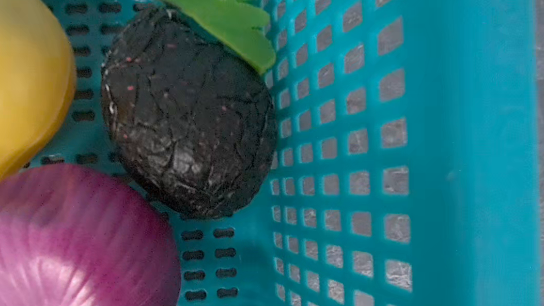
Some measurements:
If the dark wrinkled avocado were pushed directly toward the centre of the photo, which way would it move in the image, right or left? right
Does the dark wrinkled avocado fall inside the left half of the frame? yes
